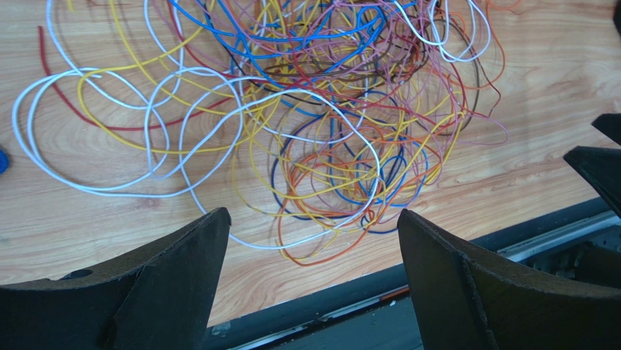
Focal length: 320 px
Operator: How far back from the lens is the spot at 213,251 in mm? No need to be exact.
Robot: 126 millimeters
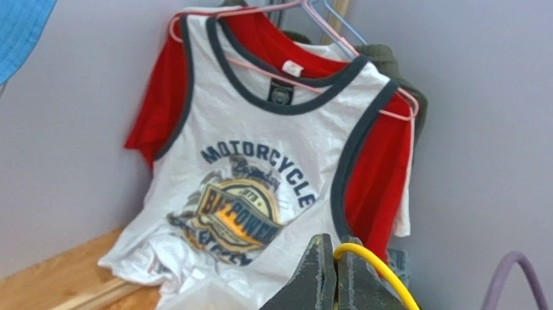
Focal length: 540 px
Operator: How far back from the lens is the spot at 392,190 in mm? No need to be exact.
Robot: 799 millimeters
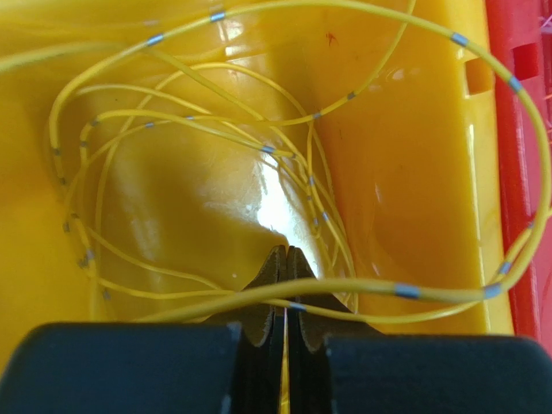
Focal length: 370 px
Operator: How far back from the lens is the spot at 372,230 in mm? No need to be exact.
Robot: 132 millimeters
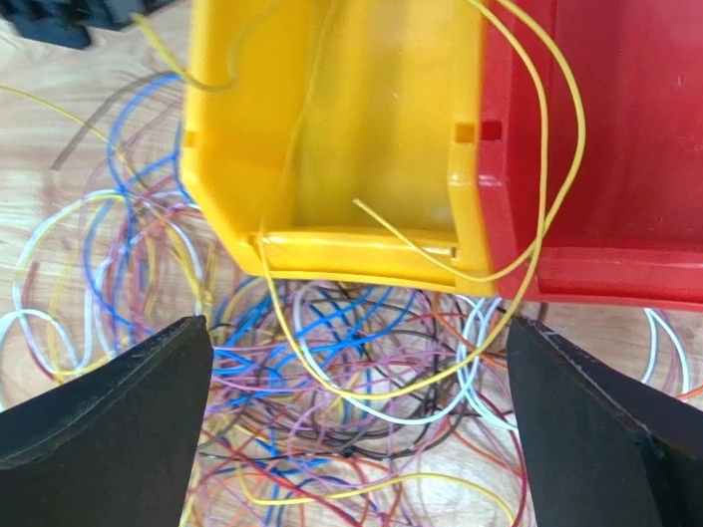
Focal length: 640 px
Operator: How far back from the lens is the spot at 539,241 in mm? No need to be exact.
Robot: 223 millimeters
